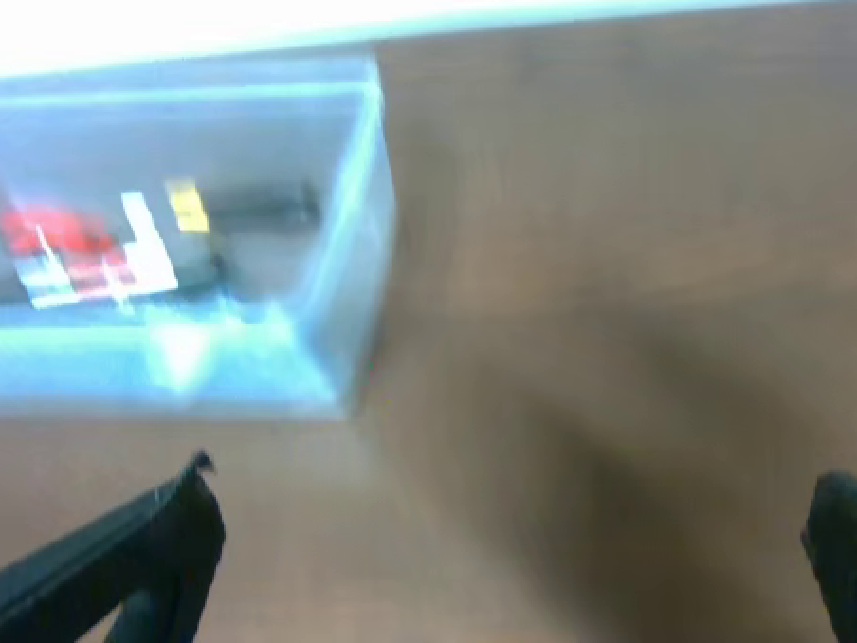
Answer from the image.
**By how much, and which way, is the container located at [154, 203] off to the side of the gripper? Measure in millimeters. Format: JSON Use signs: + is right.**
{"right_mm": -260}

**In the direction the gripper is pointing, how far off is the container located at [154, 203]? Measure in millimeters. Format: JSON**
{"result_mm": 359}

